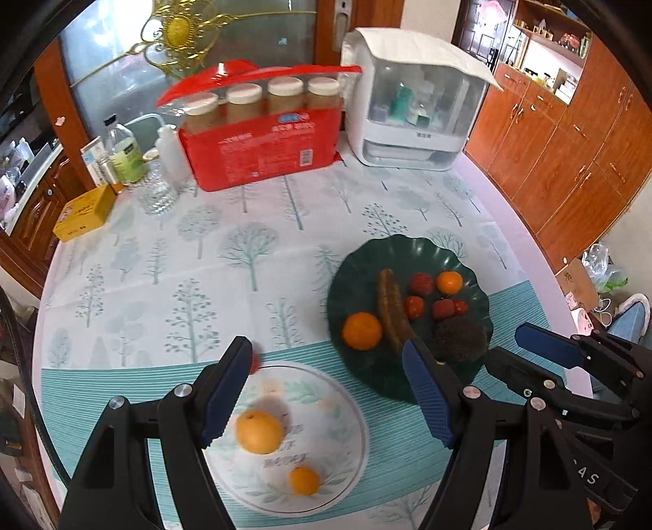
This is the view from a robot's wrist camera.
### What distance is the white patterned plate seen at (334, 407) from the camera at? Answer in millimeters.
Approximately 266 mm.

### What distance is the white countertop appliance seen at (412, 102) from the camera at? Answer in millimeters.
Approximately 370 mm.

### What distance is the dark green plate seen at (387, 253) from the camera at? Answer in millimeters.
Approximately 357 mm.

